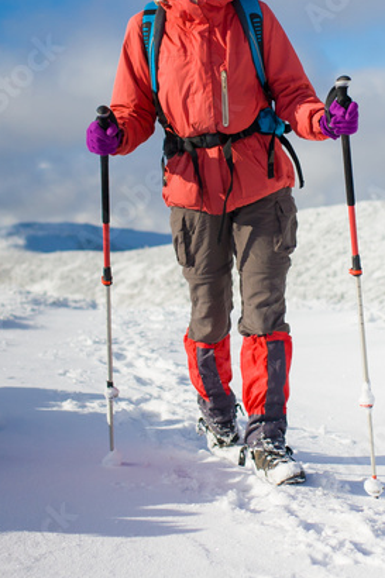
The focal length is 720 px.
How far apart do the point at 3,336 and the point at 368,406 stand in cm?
560

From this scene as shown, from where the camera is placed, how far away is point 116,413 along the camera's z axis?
15.7 ft

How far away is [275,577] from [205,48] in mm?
2620

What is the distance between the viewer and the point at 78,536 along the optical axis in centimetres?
262

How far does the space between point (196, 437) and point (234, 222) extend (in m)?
1.32

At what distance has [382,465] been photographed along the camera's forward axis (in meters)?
4.03

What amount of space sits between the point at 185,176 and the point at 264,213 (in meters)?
0.48

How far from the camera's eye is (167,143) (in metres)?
4.00

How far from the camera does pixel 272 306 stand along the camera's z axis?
3903mm

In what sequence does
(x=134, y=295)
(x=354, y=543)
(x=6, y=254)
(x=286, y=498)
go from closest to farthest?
(x=354, y=543), (x=286, y=498), (x=134, y=295), (x=6, y=254)

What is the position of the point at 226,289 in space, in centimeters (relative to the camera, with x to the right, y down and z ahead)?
(20, -1, 416)

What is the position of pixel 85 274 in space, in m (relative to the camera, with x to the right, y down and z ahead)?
(-3.73, -0.65, 26.45)

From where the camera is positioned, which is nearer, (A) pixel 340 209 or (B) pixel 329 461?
(B) pixel 329 461

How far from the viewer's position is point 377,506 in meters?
3.11

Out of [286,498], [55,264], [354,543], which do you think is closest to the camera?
[354,543]

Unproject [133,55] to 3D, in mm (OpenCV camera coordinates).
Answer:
(-343, -1351, 4070)

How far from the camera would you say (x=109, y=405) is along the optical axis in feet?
12.6

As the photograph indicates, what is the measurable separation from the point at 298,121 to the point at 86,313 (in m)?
8.59

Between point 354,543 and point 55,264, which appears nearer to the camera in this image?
point 354,543

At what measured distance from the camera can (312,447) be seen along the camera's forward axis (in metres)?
4.41

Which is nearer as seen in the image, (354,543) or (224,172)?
(354,543)

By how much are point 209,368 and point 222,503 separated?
1182 millimetres

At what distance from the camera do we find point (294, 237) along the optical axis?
13.3 feet
